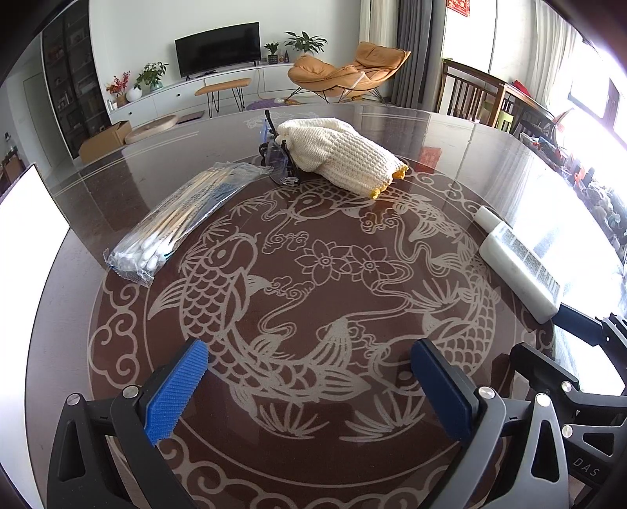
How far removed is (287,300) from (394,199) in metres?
0.125

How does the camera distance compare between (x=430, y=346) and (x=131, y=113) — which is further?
(x=131, y=113)

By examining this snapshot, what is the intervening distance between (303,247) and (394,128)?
0.271 meters

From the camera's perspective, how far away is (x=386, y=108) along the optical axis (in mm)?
357

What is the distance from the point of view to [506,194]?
210 millimetres

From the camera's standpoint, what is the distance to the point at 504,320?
118 mm

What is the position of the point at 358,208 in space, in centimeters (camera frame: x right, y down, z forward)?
(4.0, -4.8, 17.7)

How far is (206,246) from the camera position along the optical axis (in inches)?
6.12

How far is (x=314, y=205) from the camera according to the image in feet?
0.586

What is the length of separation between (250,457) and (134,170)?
1.108ft

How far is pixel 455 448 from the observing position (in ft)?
0.258

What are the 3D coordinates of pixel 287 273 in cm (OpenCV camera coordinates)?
(-1.1, 0.2, 14.2)

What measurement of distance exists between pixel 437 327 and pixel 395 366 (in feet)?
0.115

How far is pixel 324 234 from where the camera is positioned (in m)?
0.161

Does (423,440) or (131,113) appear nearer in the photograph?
(423,440)

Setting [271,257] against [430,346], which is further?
[271,257]

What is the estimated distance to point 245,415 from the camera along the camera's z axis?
0.312 feet

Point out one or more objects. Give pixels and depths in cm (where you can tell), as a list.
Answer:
- cream knitted cloth [341, 155]: 17.0 cm
- white container [28, 223]
